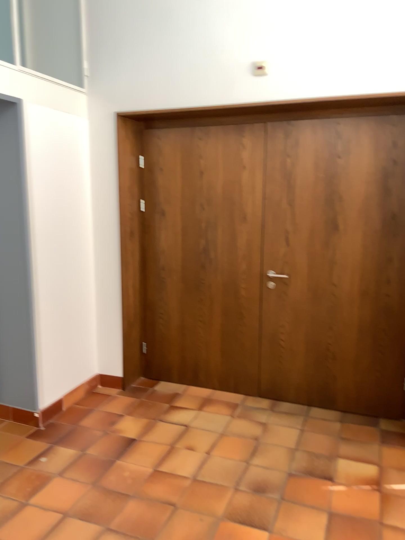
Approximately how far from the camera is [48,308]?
10.5ft

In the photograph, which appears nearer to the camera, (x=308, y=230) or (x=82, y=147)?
(x=308, y=230)

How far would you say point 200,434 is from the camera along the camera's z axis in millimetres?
2986

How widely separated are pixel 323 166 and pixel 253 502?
2167 mm

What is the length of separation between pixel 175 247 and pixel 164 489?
1.81 metres

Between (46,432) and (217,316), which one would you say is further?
(217,316)

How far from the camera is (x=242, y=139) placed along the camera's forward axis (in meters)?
3.30

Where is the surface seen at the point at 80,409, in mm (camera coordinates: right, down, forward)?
(-901, 1077, 3316)

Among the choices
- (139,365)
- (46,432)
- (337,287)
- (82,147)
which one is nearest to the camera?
(46,432)

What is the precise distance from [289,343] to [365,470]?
105 cm

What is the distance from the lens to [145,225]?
3.69 metres

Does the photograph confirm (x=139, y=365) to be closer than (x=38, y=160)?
No

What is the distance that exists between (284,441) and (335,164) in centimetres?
190

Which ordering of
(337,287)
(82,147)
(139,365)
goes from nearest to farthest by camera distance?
(337,287), (82,147), (139,365)

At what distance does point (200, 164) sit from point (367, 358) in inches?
74.7

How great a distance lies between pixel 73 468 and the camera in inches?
103

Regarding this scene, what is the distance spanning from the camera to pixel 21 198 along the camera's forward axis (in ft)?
9.49

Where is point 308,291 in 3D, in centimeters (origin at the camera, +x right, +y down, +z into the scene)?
(79, 20, 331)

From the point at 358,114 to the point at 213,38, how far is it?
1105 mm

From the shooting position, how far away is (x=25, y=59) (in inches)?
138

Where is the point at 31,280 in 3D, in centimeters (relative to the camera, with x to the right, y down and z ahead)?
(-113, 11, 296)

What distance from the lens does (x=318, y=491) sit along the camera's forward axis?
243 centimetres

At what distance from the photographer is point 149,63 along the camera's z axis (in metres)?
3.19
